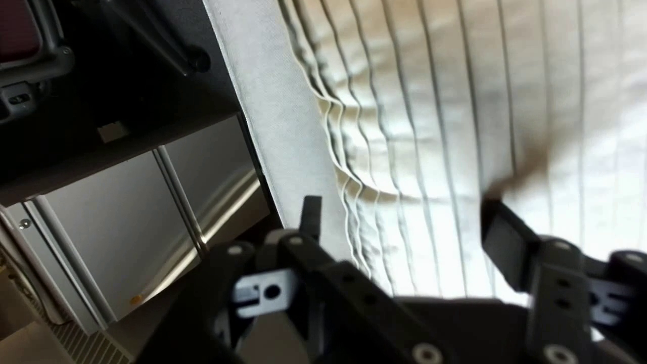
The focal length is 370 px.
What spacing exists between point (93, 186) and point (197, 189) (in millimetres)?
274

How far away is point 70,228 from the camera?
0.853 meters

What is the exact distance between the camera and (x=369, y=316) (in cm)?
8.0

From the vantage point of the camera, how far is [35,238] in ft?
2.661

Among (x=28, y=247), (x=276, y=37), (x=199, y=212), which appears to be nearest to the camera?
(x=276, y=37)

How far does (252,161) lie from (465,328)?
1201mm

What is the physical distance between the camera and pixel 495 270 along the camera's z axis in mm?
180

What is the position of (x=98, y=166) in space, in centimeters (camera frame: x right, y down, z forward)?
(-57.8, -3.8, 94.4)

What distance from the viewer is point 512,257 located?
0.134m

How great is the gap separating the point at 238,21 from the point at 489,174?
299mm

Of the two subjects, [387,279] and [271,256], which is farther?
[387,279]

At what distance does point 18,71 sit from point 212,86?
506mm

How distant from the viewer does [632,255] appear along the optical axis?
113mm

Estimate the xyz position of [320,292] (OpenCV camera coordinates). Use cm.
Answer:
(-0.2, 2.8, 9.5)

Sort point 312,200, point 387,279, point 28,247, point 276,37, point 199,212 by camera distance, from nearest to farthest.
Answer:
point 312,200, point 387,279, point 276,37, point 28,247, point 199,212

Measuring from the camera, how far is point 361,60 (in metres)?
0.172

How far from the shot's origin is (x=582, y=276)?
0.319 feet

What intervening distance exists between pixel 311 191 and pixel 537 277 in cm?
32.5

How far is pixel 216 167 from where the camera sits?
114.8cm

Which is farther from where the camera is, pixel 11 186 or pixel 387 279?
pixel 11 186

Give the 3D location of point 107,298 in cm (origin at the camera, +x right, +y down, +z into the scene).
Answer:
(-53.9, 28.8, 91.7)

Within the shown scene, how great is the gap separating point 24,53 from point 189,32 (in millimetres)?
446

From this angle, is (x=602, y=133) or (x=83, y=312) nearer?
(x=602, y=133)
